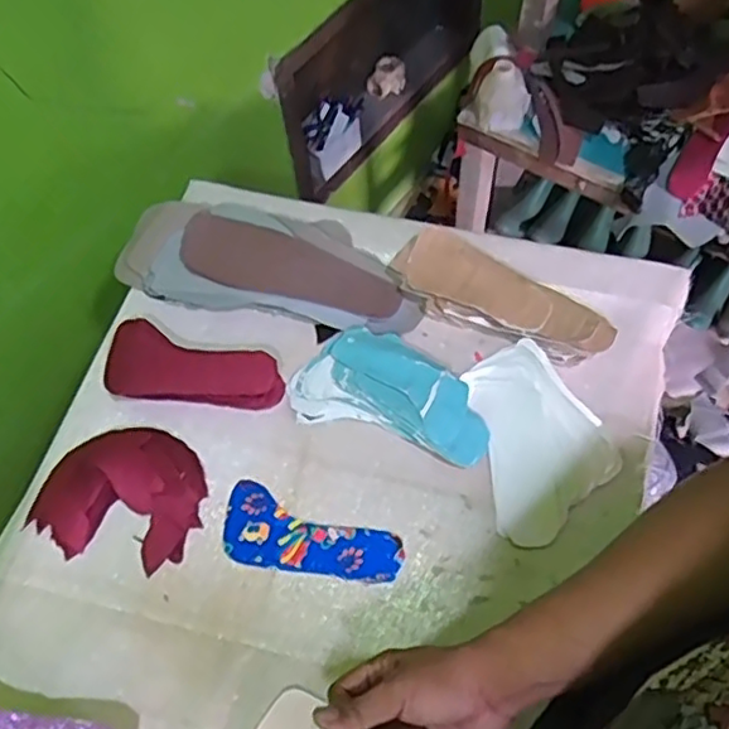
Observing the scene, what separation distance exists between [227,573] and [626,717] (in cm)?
42.3

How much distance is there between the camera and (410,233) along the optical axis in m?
0.870

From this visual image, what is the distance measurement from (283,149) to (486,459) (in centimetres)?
79.2

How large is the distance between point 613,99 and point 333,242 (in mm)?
488

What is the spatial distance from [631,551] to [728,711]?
0.157 meters

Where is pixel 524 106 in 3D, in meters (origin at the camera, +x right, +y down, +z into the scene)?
(0.232, -0.375, 1.085)

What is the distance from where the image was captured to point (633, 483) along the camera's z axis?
724 mm

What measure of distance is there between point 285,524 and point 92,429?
230mm

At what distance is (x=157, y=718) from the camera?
65.9cm

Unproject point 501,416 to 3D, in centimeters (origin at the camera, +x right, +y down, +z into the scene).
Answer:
(13.9, 5.3, 75.9)

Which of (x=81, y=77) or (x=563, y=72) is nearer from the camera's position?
(x=81, y=77)

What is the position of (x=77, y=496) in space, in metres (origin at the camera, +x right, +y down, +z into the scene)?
(-0.285, 0.131, 0.745)

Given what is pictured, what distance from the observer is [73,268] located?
1077mm

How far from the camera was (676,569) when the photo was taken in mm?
438

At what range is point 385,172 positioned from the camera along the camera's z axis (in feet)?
5.414

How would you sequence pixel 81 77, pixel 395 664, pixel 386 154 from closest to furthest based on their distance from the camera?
pixel 395 664, pixel 81 77, pixel 386 154

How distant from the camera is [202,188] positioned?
3.048 feet

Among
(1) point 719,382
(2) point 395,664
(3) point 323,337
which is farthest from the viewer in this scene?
(1) point 719,382

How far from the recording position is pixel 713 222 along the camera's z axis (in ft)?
3.206

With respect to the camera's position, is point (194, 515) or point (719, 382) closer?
point (194, 515)

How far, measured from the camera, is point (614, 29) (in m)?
1.061

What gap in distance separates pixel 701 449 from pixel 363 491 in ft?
3.122

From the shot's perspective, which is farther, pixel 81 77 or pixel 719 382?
pixel 719 382
